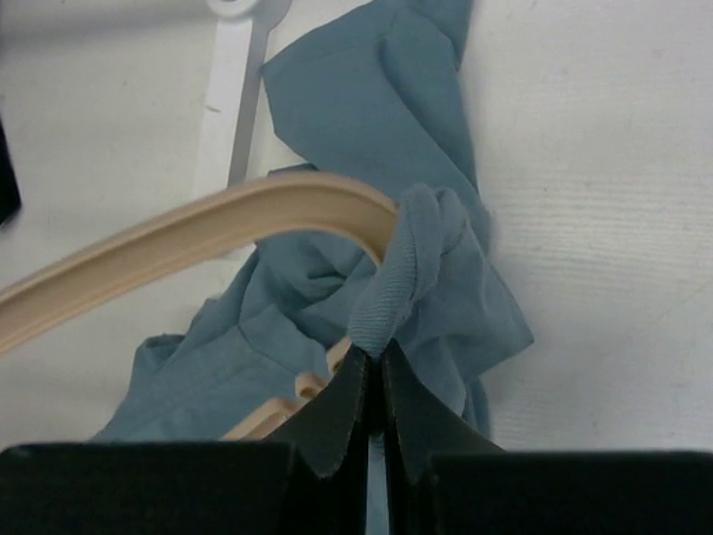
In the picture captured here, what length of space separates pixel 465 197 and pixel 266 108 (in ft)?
0.53

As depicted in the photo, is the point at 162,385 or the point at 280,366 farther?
the point at 162,385

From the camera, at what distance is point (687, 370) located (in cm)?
27.9

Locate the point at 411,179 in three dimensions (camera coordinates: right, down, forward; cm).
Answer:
(3.2, -5.1, 31.5)

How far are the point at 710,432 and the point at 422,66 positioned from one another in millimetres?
258

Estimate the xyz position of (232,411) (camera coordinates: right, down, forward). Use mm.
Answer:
(-66, 77, 293)

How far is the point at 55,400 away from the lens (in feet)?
1.46

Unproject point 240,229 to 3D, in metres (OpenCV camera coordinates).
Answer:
(-0.034, -0.011, 0.160)

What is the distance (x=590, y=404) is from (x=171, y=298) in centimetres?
29.4

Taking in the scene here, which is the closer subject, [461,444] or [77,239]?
[461,444]

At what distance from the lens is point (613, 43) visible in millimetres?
301

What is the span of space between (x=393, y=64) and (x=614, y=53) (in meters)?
0.13

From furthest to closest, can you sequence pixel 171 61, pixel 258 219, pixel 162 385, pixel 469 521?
pixel 171 61 → pixel 162 385 → pixel 258 219 → pixel 469 521

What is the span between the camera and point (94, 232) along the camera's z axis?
1.437 ft

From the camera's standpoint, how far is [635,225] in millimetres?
293

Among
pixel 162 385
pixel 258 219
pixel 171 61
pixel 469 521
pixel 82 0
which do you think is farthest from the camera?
pixel 82 0

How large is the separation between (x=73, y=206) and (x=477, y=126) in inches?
12.87

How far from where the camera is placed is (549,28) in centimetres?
31.5

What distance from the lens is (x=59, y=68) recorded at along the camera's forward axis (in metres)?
0.46

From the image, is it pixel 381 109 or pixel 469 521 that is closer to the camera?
pixel 469 521

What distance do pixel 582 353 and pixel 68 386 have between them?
38.7cm

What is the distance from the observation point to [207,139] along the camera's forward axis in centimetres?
37.8

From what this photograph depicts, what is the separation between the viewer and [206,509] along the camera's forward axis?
1.44 inches
